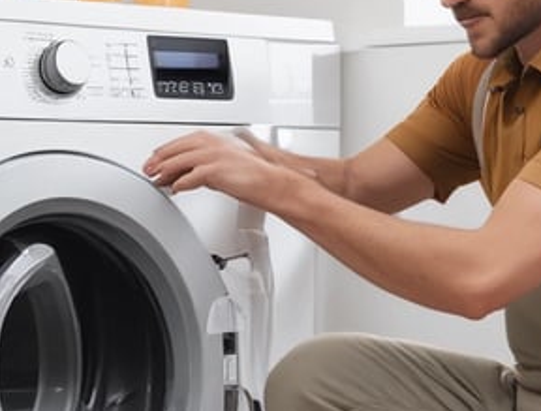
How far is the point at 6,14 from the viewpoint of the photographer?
1.90m

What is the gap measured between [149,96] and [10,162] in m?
0.23

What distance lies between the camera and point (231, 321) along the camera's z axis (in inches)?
81.7

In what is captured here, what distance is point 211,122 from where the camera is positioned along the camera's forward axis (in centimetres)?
212

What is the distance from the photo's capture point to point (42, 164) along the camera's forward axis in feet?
6.16

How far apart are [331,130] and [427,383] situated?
390 millimetres

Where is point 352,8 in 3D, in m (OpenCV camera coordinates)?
(0.13, -0.30, 2.71)

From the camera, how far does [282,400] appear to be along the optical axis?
2204 mm

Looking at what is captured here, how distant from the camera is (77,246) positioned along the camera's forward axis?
2018 mm

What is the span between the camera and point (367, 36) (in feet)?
8.71

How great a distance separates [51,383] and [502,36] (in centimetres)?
65

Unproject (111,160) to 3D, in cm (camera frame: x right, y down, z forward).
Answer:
(-18, -5, 196)

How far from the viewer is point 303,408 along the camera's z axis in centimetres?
219

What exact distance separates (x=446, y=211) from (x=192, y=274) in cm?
62

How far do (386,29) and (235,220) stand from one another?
2.07ft

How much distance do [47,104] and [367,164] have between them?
20.0 inches

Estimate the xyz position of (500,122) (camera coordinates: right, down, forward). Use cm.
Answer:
(27, -10, 210)

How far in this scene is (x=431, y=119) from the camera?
225 centimetres
